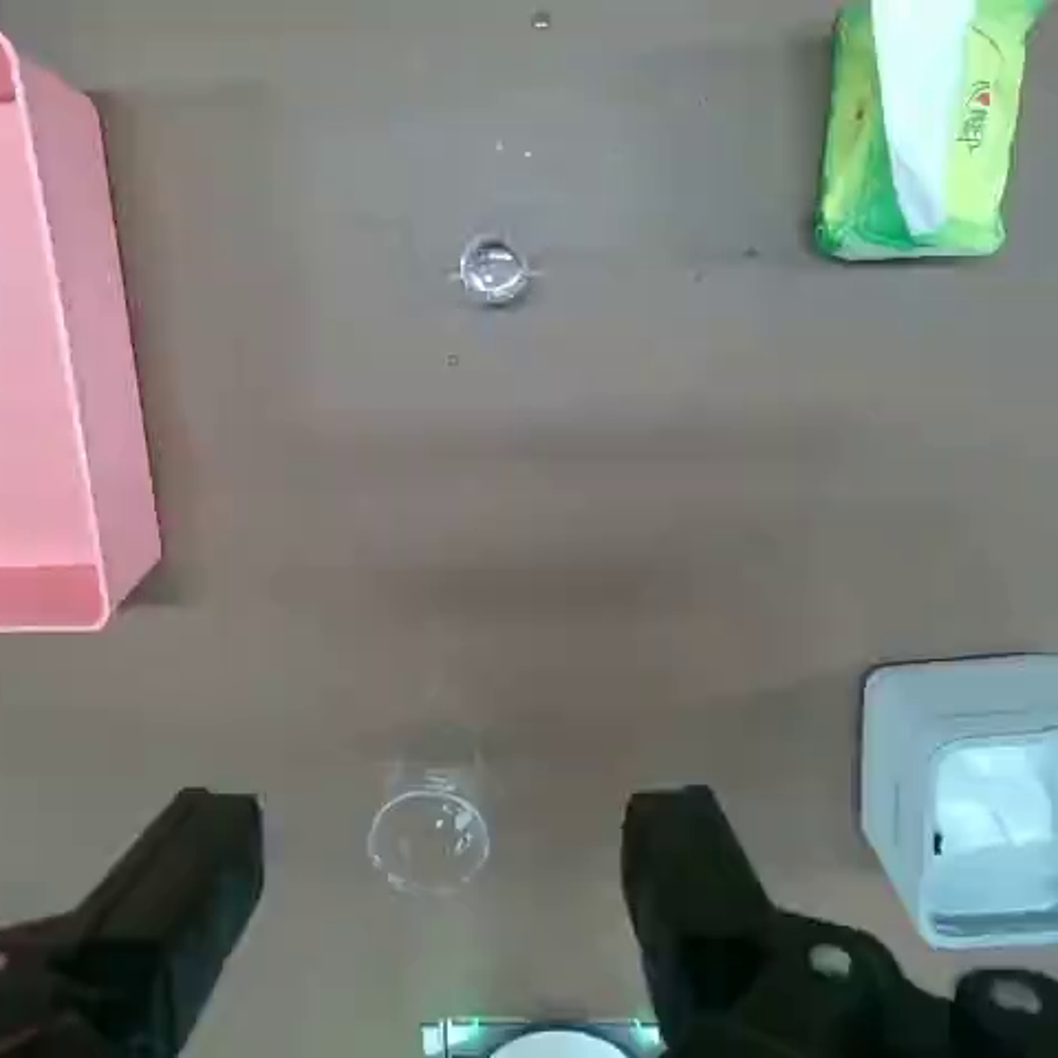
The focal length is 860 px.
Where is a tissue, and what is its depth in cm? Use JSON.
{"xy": [929, 71], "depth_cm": 43.2}
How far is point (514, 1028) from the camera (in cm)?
70.6
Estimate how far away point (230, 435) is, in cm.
57.3
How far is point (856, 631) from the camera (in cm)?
59.9
